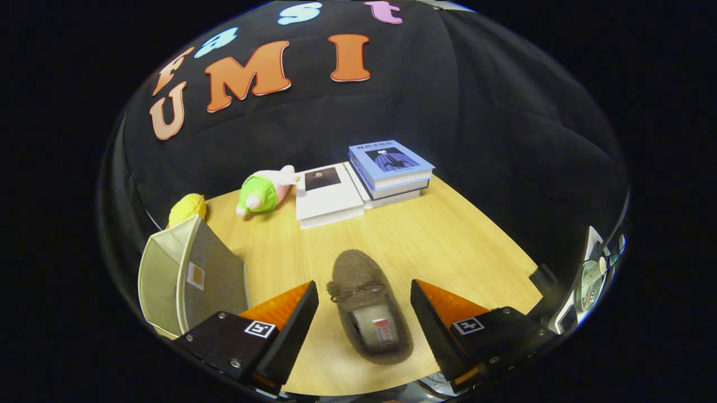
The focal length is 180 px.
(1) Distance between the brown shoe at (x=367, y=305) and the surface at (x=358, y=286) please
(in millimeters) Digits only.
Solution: 32
